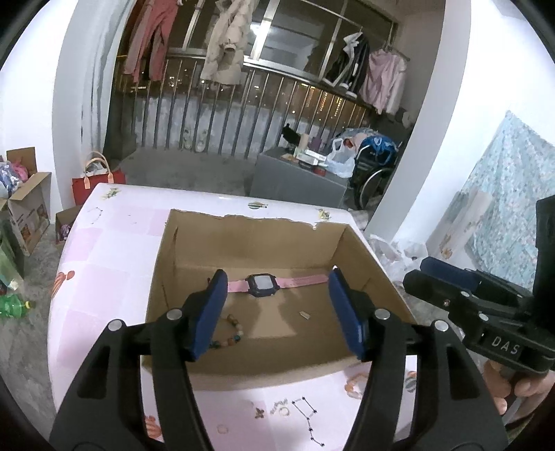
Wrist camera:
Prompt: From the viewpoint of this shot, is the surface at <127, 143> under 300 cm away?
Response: yes

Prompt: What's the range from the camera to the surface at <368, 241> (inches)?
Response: It's about 53.3 in away.

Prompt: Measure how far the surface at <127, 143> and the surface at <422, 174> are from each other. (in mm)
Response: ~2622 mm

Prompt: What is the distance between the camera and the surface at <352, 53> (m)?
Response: Roughly 1.433 m from the viewpoint.

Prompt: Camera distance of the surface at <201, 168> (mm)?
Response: Roughly 1849 mm from the viewpoint.

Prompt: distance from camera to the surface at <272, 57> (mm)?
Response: It's roughly 1825 mm from the lens.

